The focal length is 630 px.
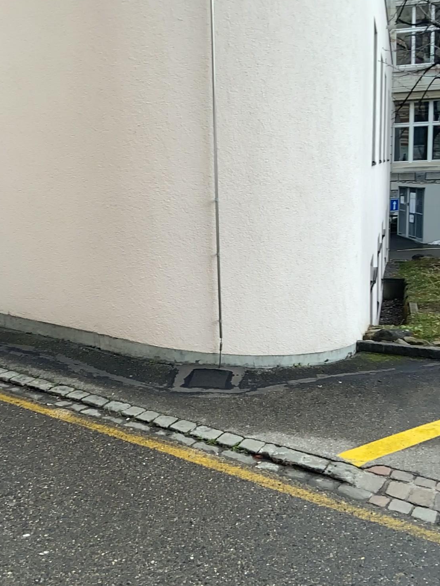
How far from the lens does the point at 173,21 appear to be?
4.41 metres

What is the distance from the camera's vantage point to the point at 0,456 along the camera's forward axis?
3.44 metres

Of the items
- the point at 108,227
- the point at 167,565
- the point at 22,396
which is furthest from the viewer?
the point at 108,227

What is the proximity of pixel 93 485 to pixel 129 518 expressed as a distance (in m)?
0.37

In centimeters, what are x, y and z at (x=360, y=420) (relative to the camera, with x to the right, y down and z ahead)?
(88, 79, 398)

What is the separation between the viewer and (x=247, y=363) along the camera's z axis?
4.97 m

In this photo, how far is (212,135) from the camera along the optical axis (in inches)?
179

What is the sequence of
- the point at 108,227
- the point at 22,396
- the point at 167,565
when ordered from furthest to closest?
the point at 108,227 → the point at 22,396 → the point at 167,565

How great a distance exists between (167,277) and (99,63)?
5.51 feet

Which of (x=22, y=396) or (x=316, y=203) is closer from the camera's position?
(x=22, y=396)

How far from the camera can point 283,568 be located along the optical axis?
2.52 meters

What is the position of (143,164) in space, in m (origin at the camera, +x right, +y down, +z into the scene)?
(-0.57, -0.96, 4.68)

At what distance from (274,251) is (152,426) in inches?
66.7

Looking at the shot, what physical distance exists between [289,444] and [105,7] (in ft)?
10.9

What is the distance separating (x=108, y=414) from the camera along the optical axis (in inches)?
161

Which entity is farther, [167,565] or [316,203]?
[316,203]

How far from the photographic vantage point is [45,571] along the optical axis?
2.48 meters

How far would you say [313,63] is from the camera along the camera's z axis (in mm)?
4764

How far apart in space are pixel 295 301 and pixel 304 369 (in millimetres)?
538

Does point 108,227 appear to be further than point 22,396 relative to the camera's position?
Yes

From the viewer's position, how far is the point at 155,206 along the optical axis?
472 centimetres

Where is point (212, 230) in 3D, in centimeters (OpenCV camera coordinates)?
(-6, -47, 470)

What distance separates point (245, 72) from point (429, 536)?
323cm
